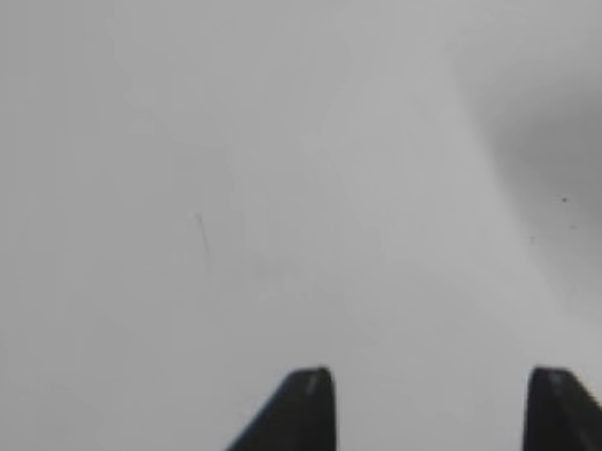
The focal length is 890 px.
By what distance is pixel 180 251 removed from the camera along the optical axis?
47.4cm

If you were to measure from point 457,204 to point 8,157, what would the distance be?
0.854ft

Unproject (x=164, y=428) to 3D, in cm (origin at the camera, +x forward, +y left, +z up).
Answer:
(40.6, 5.9, -8.8)

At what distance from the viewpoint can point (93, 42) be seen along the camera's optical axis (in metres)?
0.605

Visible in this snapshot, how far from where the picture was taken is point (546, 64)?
0.536 meters

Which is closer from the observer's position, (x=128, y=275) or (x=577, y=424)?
(x=577, y=424)

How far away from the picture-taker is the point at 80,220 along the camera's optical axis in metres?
0.498

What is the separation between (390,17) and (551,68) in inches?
4.60

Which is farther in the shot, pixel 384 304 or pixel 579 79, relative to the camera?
pixel 579 79

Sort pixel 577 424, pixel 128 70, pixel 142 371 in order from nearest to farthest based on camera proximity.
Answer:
pixel 577 424
pixel 142 371
pixel 128 70

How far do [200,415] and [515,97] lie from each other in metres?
0.260

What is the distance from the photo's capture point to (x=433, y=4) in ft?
1.938

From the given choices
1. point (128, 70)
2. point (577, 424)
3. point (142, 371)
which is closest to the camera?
point (577, 424)

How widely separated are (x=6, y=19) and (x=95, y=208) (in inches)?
8.09

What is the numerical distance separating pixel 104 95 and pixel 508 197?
10.16 inches

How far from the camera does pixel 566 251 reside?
43.9 centimetres

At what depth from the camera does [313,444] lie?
0.328 ft

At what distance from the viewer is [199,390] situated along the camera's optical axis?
417 mm

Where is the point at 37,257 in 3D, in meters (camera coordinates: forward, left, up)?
(0.484, 0.134, -0.016)

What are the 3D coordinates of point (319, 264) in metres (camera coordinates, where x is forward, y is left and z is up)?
(0.455, -0.009, -0.020)

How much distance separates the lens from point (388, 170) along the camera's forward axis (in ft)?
1.617

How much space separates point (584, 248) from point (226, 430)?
0.638ft

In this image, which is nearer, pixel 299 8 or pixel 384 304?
pixel 384 304
